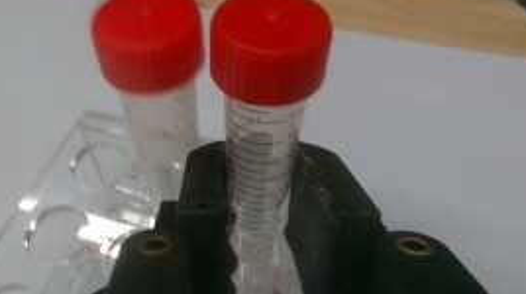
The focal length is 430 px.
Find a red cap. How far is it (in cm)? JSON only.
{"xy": [271, 24], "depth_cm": 5.9}
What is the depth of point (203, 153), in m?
0.093
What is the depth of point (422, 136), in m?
0.216
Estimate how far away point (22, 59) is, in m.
0.267
